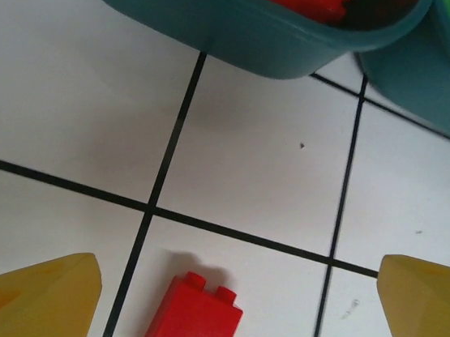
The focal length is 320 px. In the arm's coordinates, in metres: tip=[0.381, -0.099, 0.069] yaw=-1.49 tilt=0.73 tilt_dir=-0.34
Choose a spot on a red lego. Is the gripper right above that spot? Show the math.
Red lego: at (193, 317)
Spot straight below the gripper: (193, 250)
Error right in the picture ≈ -0.003 m
Error up in the picture ≈ -0.026 m
Picture right, in the arm's axes = (cos(yaw), sin(yaw)) = (cos(-1.49), sin(-1.49)) = (0.081, -0.997)
Picture up, in the arm's axes = (-sin(yaw), cos(yaw)) = (0.997, 0.081)
Move = error right × picture right + error up × picture up = -0.003 × (0.081, -0.997) + (-0.026) × (0.997, 0.081) = (-0.026, 0.001) m
New position = tip + move = (0.381, -0.099) + (-0.026, 0.001) = (0.355, -0.098) m
Distance to move = √((-0.026)² + 0.001²) = 0.026 m
Lined up (within 0.02 m)? 0.026 ≥ 0.02, so no
